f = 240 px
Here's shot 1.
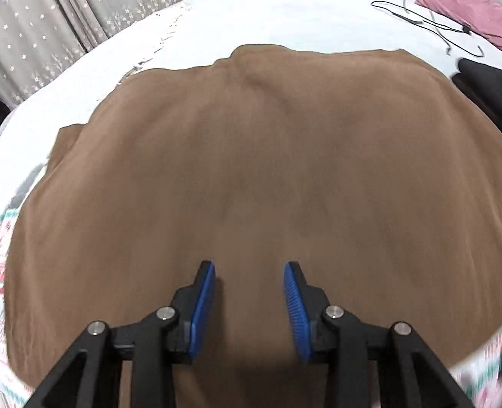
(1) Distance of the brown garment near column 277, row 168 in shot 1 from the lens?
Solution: 15.6 cm
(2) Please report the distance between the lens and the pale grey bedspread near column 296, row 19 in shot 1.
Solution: 41.1 cm
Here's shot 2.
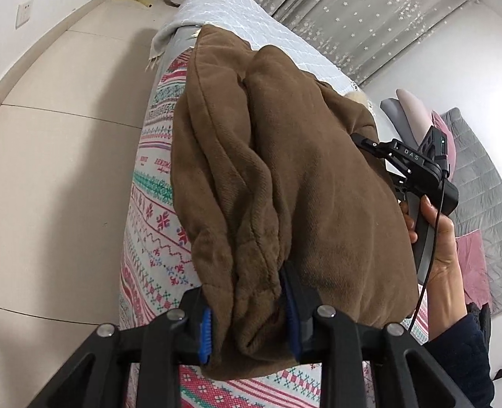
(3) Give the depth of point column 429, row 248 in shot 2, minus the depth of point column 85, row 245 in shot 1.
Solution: 4.7 cm
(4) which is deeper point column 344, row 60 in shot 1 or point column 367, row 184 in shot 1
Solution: point column 344, row 60 in shot 1
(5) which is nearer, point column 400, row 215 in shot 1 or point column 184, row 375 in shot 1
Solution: point column 184, row 375 in shot 1
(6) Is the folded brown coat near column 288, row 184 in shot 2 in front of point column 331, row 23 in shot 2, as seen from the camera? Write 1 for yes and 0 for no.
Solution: 1
